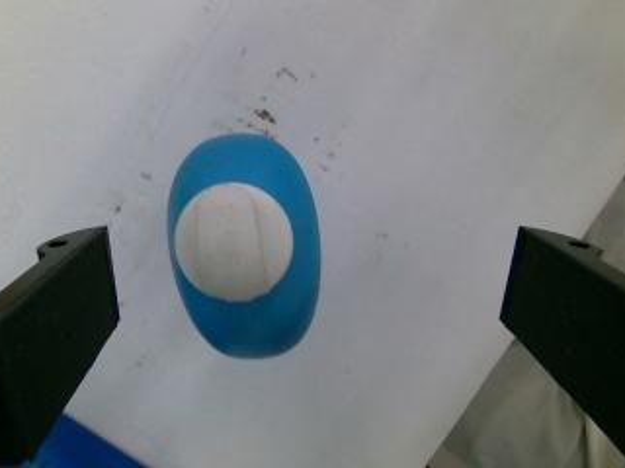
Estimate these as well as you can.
If you measured from the camera, how much farther would the spot at pixel <602, 121> be than the bottle at <245, 258>? Roughly is fine.
209 millimeters

What's the z-distance of the spot at pixel <346, 71> from the camera? Roughly is fine.
299 millimeters

How far off is the spot at pixel <206, 355> from whoever took this picture? Roughly is fine.
305 millimeters

How far into the scene is the spot at pixel <118, 213>, counting from the camera? Roughly is fine.
293 millimeters

From this vantage point, how far off is the spot at pixel <375, 338>? Roughly is fine.
313 millimeters

